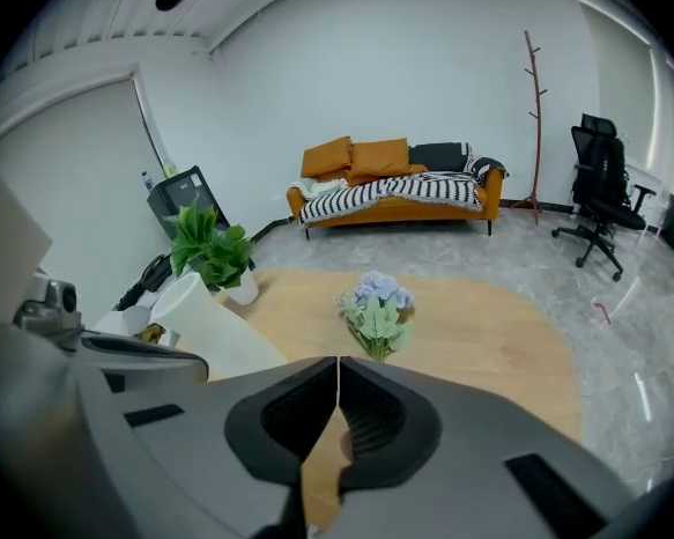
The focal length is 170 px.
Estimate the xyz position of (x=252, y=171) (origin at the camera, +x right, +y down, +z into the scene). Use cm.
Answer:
(-112.8, -130.3, 203.7)

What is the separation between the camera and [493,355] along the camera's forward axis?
0.712ft

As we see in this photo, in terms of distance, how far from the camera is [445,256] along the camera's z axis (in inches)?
42.47

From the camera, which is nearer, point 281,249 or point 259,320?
point 259,320

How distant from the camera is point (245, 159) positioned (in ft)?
6.281

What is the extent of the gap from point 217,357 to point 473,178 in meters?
1.613

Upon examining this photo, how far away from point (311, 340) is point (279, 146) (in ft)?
7.450

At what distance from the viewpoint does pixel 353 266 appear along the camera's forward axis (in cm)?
126.4

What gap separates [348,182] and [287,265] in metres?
0.971

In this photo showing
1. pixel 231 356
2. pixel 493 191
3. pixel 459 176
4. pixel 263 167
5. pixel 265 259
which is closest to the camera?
pixel 231 356

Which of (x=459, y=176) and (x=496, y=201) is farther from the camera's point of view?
(x=459, y=176)

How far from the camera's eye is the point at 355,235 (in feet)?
5.303

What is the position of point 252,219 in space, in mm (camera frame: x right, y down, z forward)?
(-1122, -669, 2158)

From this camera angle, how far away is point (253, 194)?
83.17 inches

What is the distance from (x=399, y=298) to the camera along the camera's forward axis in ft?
1.010

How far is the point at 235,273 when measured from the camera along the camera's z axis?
41.2 cm

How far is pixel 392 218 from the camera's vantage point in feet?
4.224

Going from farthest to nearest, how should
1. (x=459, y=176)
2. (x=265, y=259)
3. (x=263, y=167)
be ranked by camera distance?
(x=263, y=167) → (x=265, y=259) → (x=459, y=176)

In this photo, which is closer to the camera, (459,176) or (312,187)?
(459,176)

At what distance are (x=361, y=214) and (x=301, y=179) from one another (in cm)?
71.9

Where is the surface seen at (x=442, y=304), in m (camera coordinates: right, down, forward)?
(0.219, 0.074, 0.328)

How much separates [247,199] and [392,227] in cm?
181.3

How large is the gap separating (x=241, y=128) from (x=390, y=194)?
213.9cm
